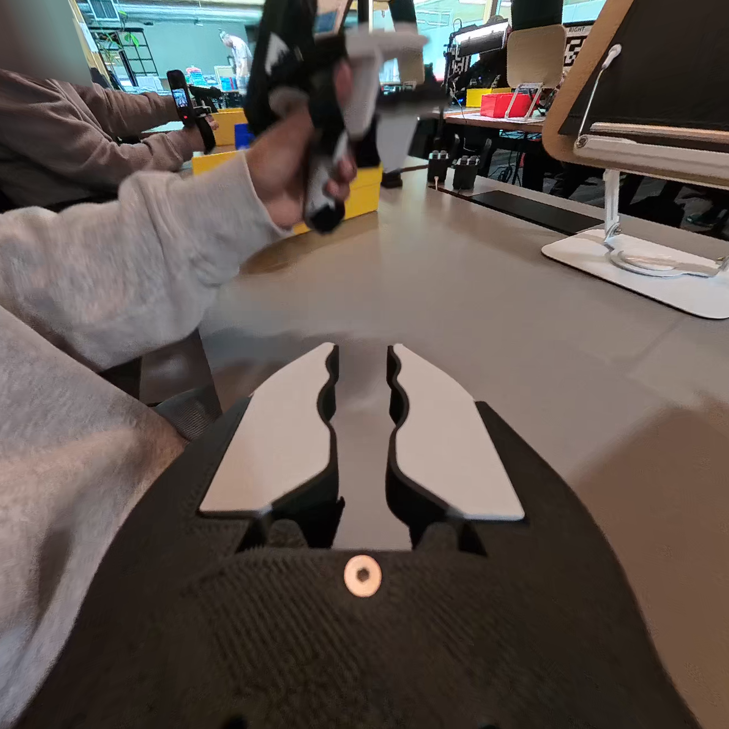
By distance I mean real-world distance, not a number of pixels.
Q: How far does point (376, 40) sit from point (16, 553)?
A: 344 millimeters
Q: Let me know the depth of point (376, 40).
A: 198 millimeters
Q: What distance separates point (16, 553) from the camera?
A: 138 millimeters
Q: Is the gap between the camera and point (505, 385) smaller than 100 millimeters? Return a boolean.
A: false
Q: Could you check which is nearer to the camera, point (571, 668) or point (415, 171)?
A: point (571, 668)
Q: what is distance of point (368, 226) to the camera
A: 567 millimeters
